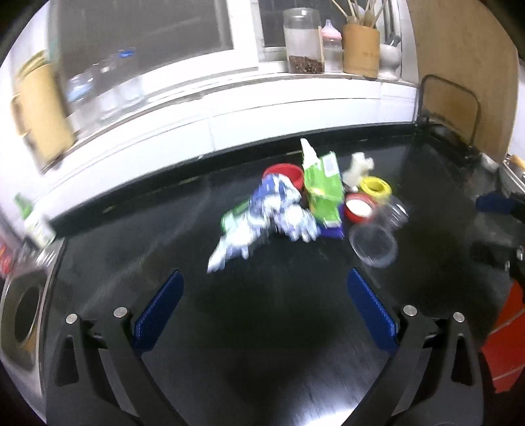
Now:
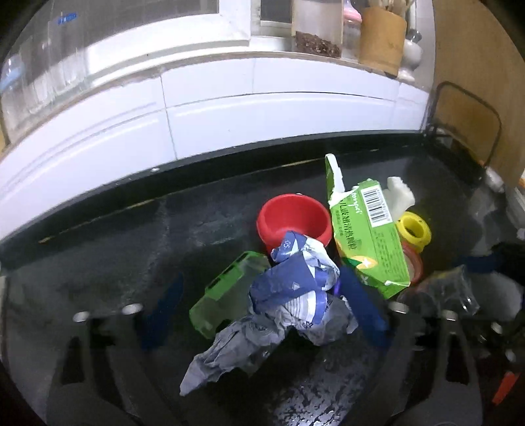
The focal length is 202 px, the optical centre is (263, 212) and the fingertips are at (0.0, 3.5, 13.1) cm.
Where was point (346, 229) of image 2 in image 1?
[311, 178]
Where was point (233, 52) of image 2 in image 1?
[246, 81]
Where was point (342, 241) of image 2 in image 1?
[307, 184]
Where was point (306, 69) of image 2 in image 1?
[298, 85]
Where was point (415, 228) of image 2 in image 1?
[378, 187]
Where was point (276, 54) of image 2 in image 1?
[274, 78]
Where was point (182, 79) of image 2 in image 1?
[216, 99]
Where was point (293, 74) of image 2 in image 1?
[288, 90]
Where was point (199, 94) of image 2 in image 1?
[228, 108]
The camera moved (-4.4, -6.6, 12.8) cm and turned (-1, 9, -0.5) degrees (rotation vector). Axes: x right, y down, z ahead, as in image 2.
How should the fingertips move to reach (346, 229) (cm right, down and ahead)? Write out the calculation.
Same point in image 1: (311, 178)
Lens distortion: small
Without the rotation = (311, 178) rotated by (1, -9, 0.5) degrees = (279, 176)
Shift in x = 279 - 346 = -67 px
Pixels from centre = 279 - 263 = 16 px
Depth = (focal length * move right - pixels from centre * move ahead) / shift = (202 * (-4.4) - 16 * 12.8) / (-67) = (-888.8 - 204.8) / (-67) = -1093.6 / (-67) = 16.3 cm
Right of the camera ~ 7.1 cm
Down from the camera ~ 1.5 cm
From the fingertips = (right, down, depth) - fingertips = (7.1, 1.5, 16.3) - (0.0, 3.5, 13.1) = (7.1, -2.0, 3.2) cm
Between the fingers? no
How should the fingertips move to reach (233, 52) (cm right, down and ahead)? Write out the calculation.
Same point in image 1: (246, 81)
Lens distortion: too large to triangulate
Depth ~ 18.4 cm
Right of the camera ~ -3.6 cm
Down from the camera ~ -19.2 cm
From the fingertips = (right, down, depth) - fingertips = (-3.6, -19.2, 18.4) - (0.0, 3.5, 13.1) = (-3.6, -22.7, 5.3) cm
Between the fingers? no
